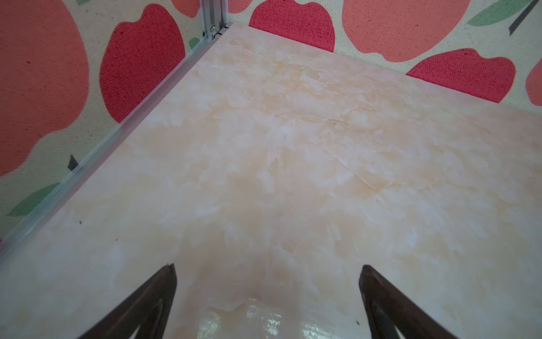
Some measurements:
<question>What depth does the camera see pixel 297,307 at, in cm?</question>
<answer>~14.5cm</answer>
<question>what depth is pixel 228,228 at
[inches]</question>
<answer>~6.6in</answer>
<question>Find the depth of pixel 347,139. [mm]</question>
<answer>~246mm</answer>
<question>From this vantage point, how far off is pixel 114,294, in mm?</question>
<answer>~134mm</answer>
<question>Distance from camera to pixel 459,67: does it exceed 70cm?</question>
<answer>No</answer>
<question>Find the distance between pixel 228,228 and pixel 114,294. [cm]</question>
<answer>~8.8cm</answer>
